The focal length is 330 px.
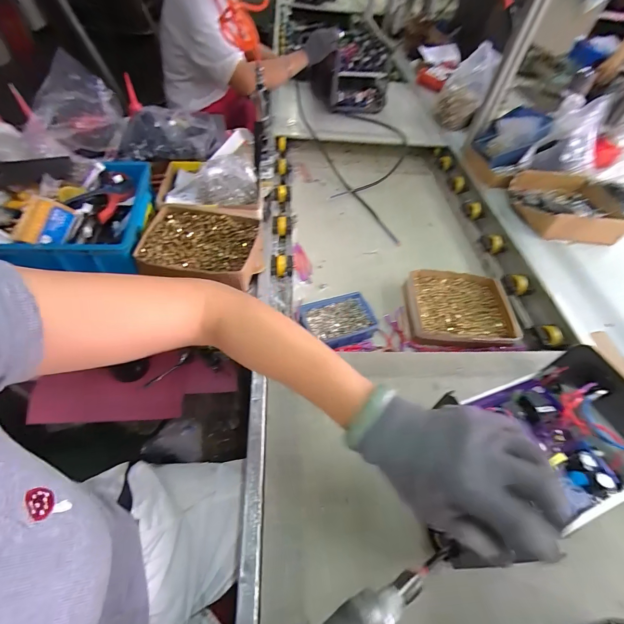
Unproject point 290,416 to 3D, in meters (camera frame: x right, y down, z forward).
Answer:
(-0.034, 0.160, 0.499)

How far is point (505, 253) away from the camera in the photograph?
0.832 metres

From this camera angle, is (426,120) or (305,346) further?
(426,120)

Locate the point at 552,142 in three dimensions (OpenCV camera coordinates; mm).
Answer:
(659, -465, 891)

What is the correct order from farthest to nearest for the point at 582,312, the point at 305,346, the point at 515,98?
the point at 515,98 > the point at 582,312 > the point at 305,346

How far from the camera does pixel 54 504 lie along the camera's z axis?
0.702ft

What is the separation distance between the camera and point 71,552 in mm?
206

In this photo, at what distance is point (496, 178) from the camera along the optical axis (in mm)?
963

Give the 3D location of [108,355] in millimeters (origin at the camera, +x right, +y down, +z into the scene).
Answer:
(-170, 36, 272)

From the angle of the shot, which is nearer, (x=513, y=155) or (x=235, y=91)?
(x=513, y=155)

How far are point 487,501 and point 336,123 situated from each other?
1234mm

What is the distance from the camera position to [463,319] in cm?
70.1

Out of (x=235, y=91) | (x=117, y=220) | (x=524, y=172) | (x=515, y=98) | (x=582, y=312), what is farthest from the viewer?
(x=515, y=98)

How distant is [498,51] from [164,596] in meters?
1.600

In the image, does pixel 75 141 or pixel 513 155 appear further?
pixel 513 155

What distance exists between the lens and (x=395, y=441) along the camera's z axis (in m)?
0.262

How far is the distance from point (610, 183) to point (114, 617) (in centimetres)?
144.3

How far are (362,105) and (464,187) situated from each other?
0.511 meters

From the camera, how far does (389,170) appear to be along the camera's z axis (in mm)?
1120

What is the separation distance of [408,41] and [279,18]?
3.730 feet

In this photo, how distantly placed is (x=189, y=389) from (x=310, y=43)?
1.105m

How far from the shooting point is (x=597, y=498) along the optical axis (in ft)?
1.089

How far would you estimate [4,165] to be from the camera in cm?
66.4
